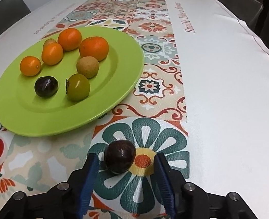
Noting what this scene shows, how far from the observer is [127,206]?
4.32 inches

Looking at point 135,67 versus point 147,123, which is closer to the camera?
point 147,123

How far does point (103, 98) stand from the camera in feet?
0.505

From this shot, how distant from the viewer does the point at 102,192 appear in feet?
0.380

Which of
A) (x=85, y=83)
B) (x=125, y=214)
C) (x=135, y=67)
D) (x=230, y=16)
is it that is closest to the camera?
(x=125, y=214)

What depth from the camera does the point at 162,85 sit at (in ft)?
0.624

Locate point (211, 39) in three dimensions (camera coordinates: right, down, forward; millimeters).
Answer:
(166, -148, 282)

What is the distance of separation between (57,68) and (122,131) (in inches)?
5.62

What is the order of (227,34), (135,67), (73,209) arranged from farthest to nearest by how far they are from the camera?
(227,34) → (135,67) → (73,209)

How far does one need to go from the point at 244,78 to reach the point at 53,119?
0.279 metres

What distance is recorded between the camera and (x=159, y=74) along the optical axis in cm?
20.3

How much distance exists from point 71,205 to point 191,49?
27.4 cm

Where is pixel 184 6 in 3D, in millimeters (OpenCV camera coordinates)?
(172, -344, 429)

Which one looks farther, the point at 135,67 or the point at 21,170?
the point at 135,67

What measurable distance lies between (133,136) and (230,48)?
0.919ft

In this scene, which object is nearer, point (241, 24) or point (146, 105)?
point (146, 105)

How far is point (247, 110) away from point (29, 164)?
0.877 ft

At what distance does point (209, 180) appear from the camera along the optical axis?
0.399 feet

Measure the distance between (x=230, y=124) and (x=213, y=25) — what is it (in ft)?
1.050

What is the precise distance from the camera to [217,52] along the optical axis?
0.249 m

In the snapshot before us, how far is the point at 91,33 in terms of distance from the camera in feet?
0.804

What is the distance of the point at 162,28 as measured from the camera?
295mm

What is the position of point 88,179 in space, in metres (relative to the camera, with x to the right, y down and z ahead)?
(-0.028, 0.043, 0.088)
